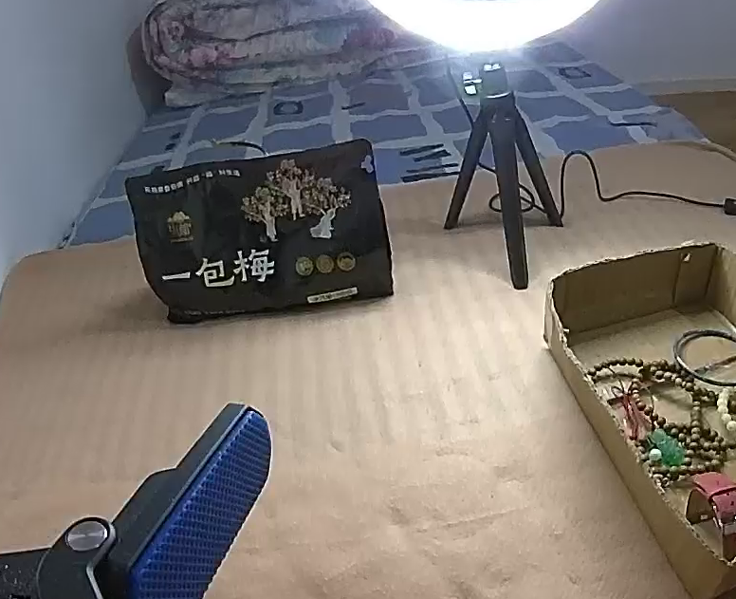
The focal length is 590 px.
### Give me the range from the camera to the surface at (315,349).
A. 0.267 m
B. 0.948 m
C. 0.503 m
C

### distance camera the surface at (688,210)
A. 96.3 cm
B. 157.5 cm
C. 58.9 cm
C

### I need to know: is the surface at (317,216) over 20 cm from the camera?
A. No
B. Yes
B

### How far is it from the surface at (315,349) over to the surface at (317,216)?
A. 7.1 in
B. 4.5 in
B

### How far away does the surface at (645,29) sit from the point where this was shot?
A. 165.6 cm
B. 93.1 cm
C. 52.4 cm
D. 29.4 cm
A

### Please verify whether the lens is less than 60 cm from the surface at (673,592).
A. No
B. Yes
B

